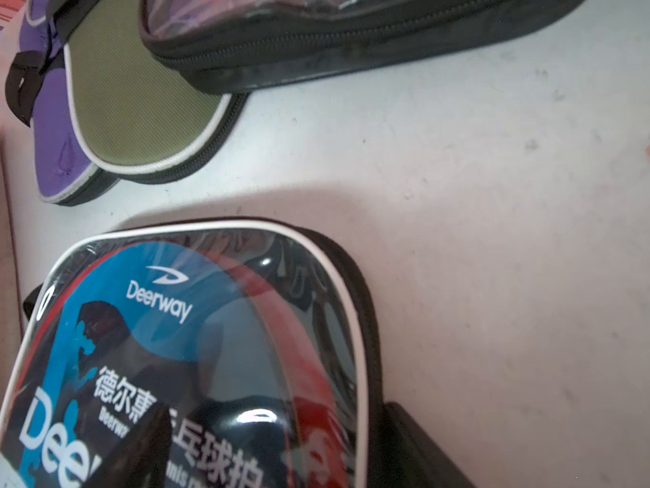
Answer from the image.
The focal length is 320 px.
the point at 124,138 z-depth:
14.3 centimetres
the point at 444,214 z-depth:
11.1 centimetres
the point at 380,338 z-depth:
10.9 centimetres
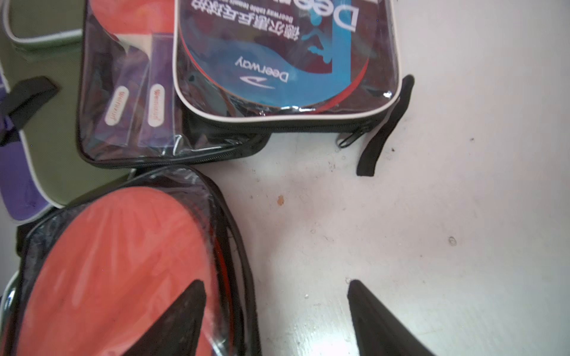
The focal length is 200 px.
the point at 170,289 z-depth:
12.4 centimetres
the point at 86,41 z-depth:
18.0 centimetres
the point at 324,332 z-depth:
14.9 centimetres
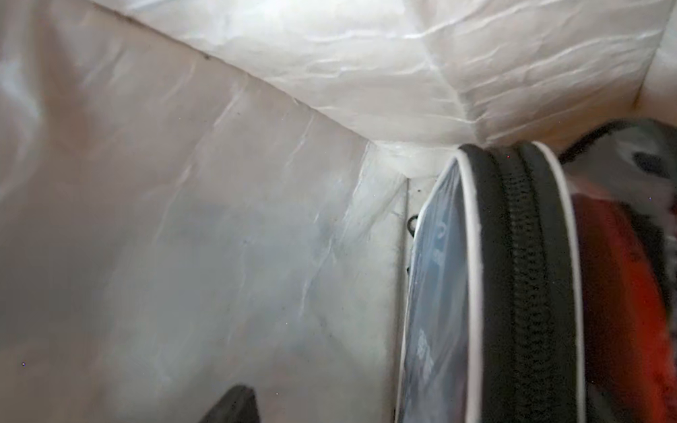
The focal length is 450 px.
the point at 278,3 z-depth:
10.7 centimetres
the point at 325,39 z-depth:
12.1 centimetres
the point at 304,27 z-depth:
11.6 centimetres
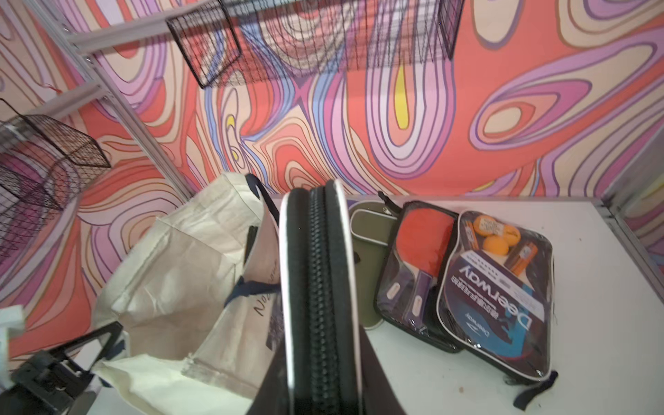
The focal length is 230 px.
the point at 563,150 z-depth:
48.9 centimetres
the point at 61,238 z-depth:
55.0 centimetres
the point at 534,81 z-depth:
42.3 centimetres
